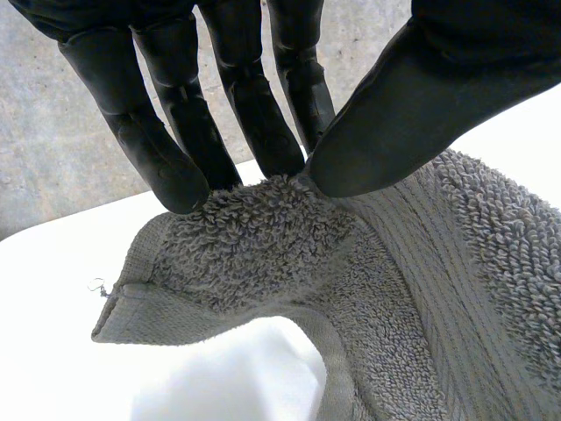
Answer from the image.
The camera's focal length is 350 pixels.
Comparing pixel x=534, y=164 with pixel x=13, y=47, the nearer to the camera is pixel x=534, y=164.
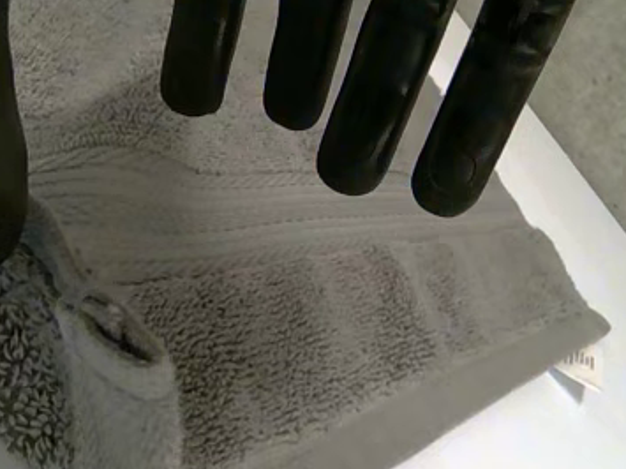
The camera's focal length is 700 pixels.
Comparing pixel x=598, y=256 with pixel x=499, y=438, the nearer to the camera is pixel x=499, y=438.
